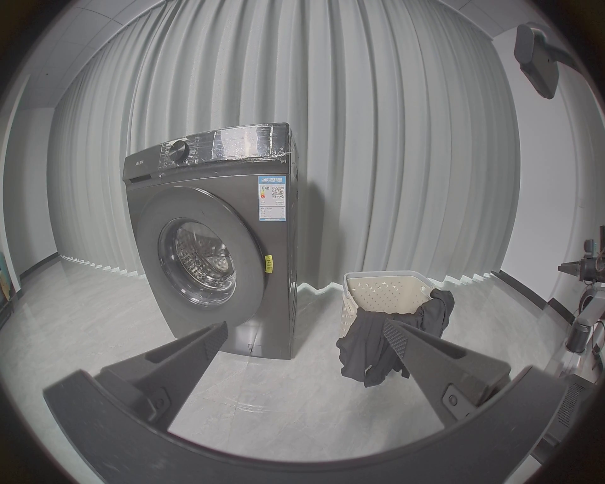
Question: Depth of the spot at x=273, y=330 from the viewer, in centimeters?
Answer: 52 cm.

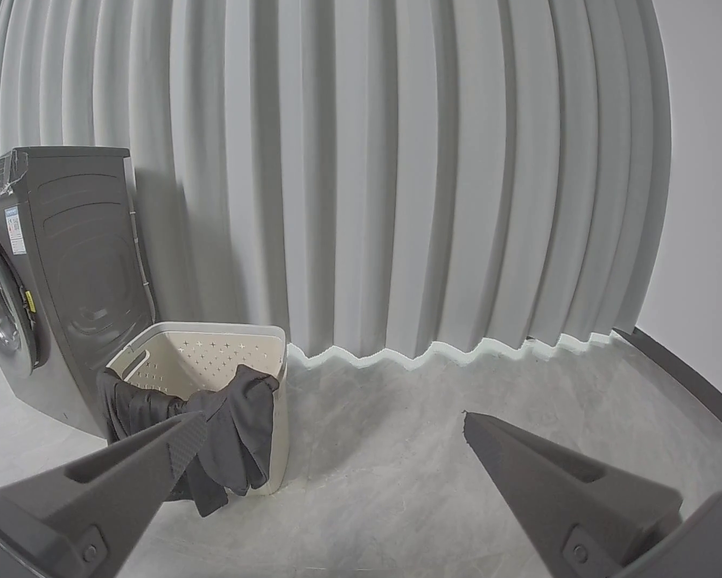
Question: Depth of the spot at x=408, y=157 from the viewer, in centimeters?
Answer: 86 cm.

